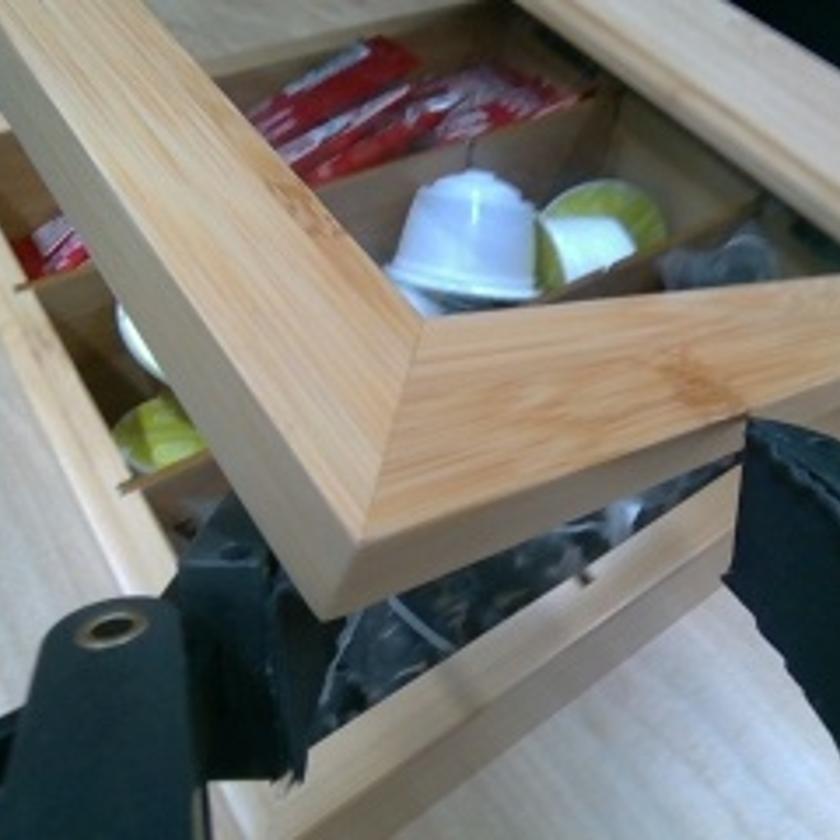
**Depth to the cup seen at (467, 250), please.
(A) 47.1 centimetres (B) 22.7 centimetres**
B

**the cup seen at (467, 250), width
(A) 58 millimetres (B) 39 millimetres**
B

